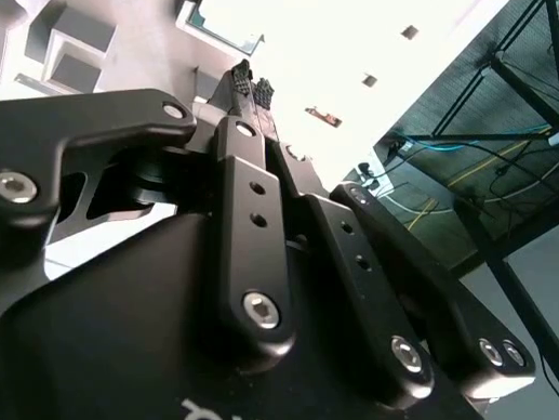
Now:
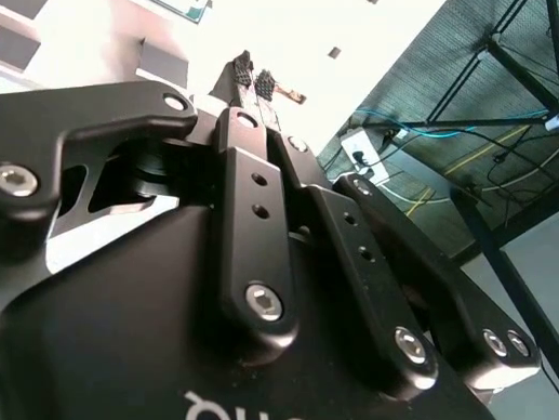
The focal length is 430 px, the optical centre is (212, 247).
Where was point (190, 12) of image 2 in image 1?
[245, 45]
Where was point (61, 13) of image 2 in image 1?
[123, 43]
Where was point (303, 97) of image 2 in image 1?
[338, 121]
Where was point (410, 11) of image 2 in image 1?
[442, 45]
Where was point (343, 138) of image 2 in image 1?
hidden
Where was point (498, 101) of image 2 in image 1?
[501, 115]
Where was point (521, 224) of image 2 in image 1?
[523, 236]
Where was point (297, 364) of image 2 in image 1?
on the gripper
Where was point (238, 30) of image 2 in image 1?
[283, 60]
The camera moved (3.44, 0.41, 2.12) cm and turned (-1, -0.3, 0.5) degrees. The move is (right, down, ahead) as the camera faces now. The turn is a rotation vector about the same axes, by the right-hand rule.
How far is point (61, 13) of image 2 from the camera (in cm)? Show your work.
In image 1: (123, 43)
Lens distortion: small
With the camera's turn undone = (123, 43) rotated by (1, 0.3, -0.5) degrees = (123, 35)
Parallax in x = 123 - 61 = 62 px
Pixels from centre = 123 - 212 = -89 px
Depth = (focal length × move right - pixels from centre × move ahead) / parallax = (430 × 3.44 - (-89) × 2.12) / 62 = (1479.2 - (-188.68)) / 62 = 1667.88 / 62 = 26.9 cm
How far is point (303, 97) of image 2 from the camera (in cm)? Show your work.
In image 1: (338, 121)
Lens distortion: small
With the camera's turn undone = (338, 121) rotated by (1, 0.3, -0.5) degrees = (340, 111)
Parallax in x = 340 - 303 = 37 px
Pixels from centre = 340 - 212 = 128 px
Depth = (focal length × move right - pixels from centre × move ahead) / parallax = (430 × 3.44 - 128 × 2.12) / 37 = (1479.2 - 271.36) / 37 = 1207.84 / 37 = 32.6 cm
